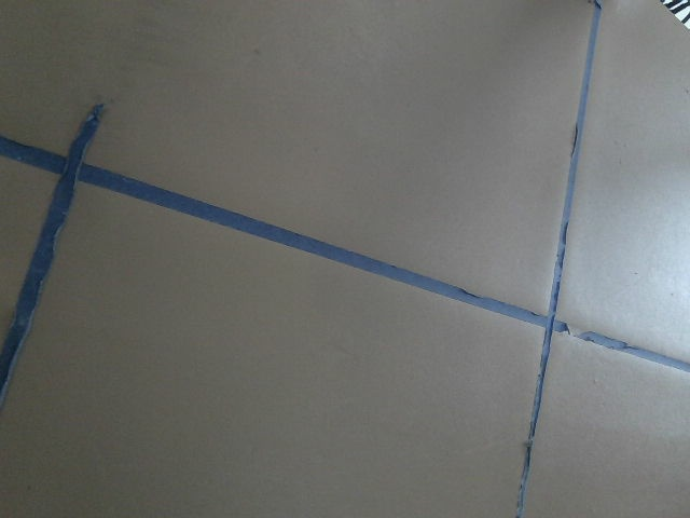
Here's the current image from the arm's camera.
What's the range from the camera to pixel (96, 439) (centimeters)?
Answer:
I'd estimate 27.0 cm.
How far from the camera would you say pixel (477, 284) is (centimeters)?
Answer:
Close to 41.5 cm.
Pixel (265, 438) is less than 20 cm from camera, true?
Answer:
no
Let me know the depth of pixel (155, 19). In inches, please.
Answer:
That's 11.5 in.
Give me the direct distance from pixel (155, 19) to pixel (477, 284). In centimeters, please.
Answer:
The distance is about 29.8 cm.
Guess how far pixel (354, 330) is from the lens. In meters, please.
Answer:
About 0.354 m from the camera.
